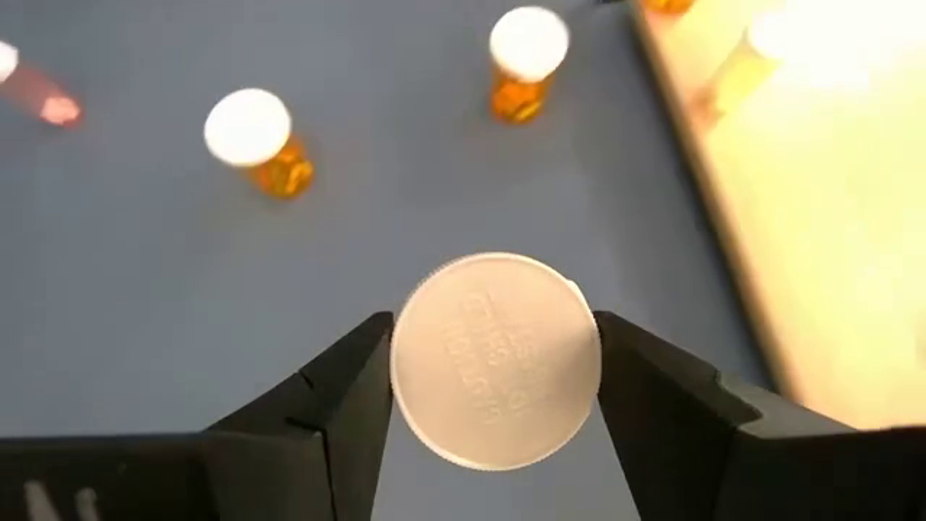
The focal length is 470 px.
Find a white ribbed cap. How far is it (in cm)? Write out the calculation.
Location: (249, 122)
Edge pixels: (217, 158), (277, 97)
Apparent span = √((277 − 217)² + (158 − 97)²) = 86 px
True span ≈ 4.7 cm
Depth = focal length × true span / apparent span = 470 × 4.7 / 86 = 25.7 cm
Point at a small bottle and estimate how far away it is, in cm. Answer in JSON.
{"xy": [34, 93], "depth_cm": 30.4}
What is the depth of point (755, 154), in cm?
28.1
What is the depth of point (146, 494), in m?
0.034
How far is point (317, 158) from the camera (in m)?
0.326
